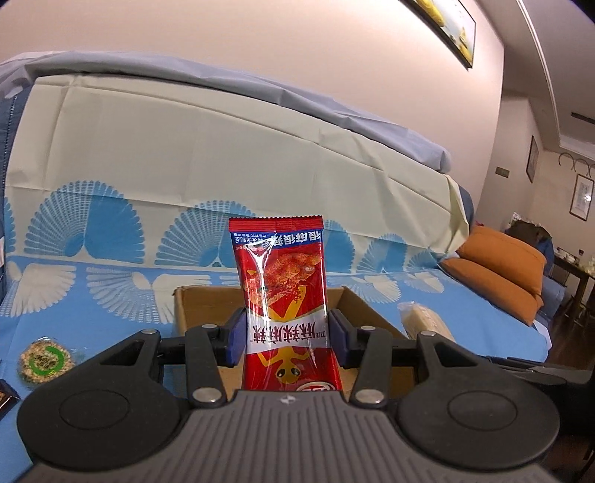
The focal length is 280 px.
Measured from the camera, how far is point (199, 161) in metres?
0.55

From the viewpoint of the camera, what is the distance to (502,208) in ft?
7.91

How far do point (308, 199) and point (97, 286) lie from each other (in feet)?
1.79

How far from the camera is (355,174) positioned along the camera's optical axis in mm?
786

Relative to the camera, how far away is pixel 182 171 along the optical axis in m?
0.53

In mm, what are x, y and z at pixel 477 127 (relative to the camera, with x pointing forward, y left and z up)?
(1376, -1224, 788)

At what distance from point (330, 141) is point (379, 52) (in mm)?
527

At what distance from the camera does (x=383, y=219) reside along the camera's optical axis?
2.928ft

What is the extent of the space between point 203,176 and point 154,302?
27.9 cm

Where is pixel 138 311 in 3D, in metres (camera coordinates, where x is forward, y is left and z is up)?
(0.437, 0.273, -0.114)

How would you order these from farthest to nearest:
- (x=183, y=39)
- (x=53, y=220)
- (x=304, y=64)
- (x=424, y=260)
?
(x=424, y=260), (x=304, y=64), (x=183, y=39), (x=53, y=220)

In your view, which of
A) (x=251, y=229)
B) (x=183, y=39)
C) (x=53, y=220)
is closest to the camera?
(x=251, y=229)

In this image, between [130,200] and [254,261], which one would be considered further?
[130,200]

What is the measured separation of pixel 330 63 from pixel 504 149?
2656mm

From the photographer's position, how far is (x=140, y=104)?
44.6cm

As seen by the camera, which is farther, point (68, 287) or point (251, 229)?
point (68, 287)

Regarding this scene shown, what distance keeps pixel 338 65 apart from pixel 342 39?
0.371 feet

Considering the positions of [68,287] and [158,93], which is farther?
[158,93]

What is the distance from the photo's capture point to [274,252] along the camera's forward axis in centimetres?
16.1

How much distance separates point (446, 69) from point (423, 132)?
455 millimetres

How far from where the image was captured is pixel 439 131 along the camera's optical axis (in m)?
1.16

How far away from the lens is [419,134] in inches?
39.90

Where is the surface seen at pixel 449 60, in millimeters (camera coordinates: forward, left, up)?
(1048, -860, 1014)
